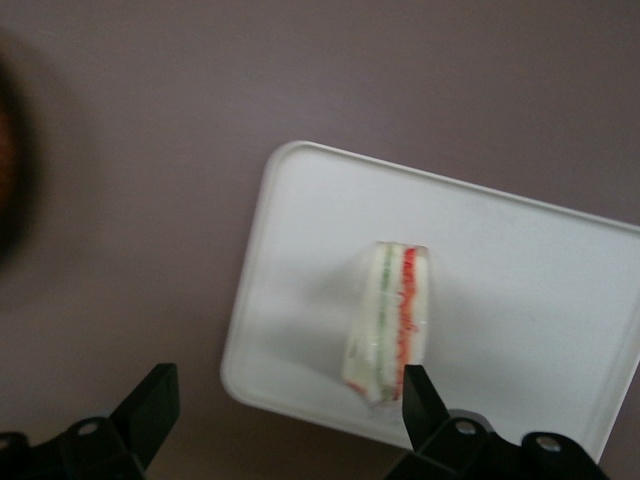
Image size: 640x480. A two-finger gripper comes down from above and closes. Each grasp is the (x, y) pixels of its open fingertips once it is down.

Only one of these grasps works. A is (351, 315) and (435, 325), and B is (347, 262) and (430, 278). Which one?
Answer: A

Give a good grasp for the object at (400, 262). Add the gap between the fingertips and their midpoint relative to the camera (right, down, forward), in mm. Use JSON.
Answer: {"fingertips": [[349, 314], [436, 335]], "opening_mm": 80, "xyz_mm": [63, 72, 351]}

